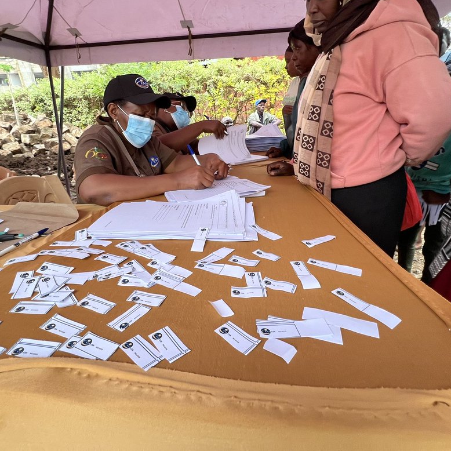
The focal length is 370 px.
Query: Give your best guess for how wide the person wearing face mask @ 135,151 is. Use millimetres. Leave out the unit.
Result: 503
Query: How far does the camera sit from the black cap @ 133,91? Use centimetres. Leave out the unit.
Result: 150.6
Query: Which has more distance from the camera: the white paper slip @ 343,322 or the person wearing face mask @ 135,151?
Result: person wearing face mask
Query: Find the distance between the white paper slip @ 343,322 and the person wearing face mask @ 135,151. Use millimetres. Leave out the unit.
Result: 1221
